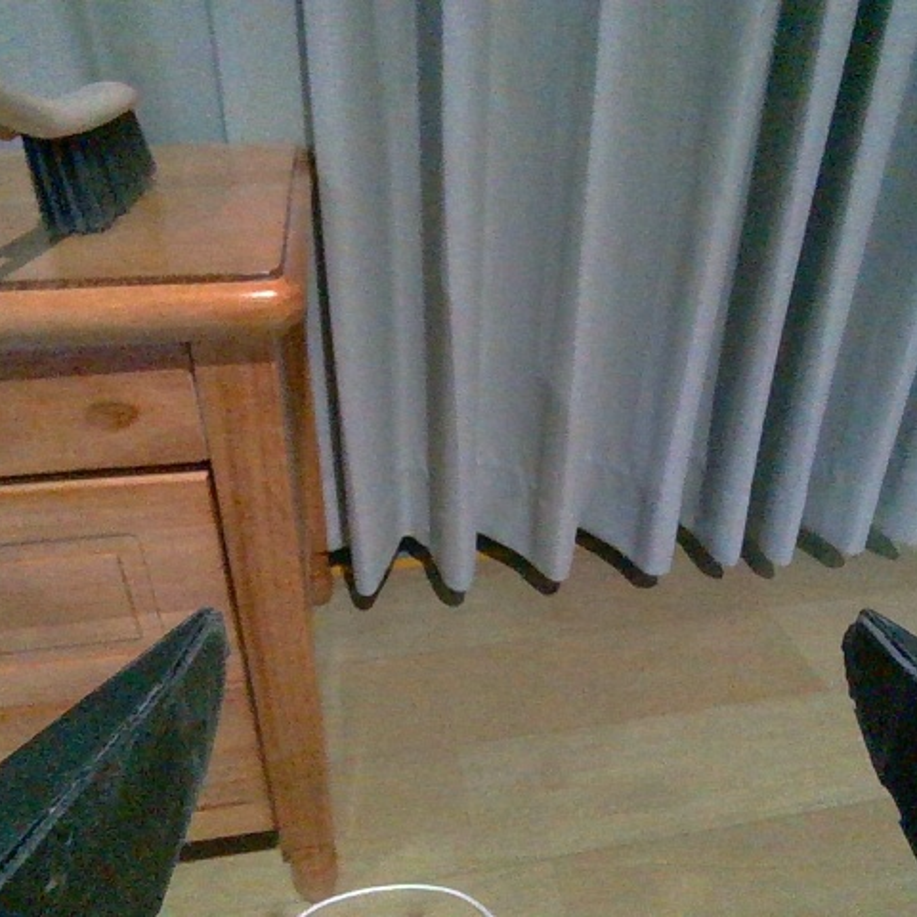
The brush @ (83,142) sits 44cm from the gripper's fingertips.
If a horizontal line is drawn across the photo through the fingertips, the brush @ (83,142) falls above it.
